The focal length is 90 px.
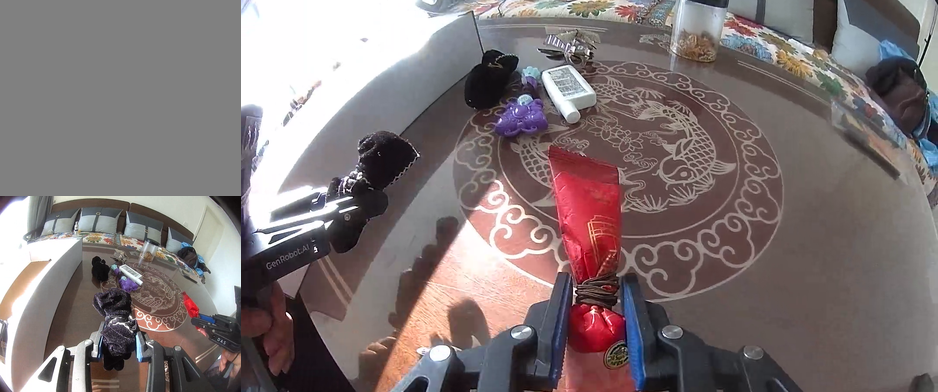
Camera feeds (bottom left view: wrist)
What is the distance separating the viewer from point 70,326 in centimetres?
18.2

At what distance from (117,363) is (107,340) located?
3.1cm

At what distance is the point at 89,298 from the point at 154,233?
131.8cm

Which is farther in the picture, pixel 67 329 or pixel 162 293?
pixel 162 293

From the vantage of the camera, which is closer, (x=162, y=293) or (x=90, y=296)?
(x=90, y=296)

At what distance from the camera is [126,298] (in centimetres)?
12.6

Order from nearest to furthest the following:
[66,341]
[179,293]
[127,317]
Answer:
[127,317]
[66,341]
[179,293]

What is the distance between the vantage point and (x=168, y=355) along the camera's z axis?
0.063 metres

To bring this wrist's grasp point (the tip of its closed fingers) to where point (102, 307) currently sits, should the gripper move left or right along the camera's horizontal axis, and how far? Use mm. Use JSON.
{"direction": "left", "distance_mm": 20}

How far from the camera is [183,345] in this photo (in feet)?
0.664

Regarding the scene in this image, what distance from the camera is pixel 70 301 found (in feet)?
0.717

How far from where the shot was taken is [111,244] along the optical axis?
734 millimetres

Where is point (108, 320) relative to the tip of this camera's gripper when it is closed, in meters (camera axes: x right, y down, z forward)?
(-0.011, -0.011, -0.025)

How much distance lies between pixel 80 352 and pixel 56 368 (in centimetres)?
2.5

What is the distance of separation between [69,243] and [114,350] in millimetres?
365

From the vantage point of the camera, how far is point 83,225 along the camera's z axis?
840mm

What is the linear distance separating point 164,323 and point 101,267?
9.89 inches

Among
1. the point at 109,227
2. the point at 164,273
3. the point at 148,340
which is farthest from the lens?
the point at 109,227

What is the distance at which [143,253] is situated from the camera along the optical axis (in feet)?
1.510

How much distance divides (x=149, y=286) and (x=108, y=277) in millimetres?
151

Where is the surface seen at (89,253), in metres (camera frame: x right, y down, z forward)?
(-0.140, -0.225, 0.390)

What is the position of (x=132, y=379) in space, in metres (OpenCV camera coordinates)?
(0.030, 0.162, 0.138)

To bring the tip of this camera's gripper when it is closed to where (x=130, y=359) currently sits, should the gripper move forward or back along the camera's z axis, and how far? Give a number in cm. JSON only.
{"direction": "forward", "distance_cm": 3.6}

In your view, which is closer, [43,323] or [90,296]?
[43,323]

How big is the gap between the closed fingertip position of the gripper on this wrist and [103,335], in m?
0.044

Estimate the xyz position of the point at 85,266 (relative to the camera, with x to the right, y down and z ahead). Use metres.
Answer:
(-0.122, -0.127, 0.320)

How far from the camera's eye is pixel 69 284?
252 millimetres
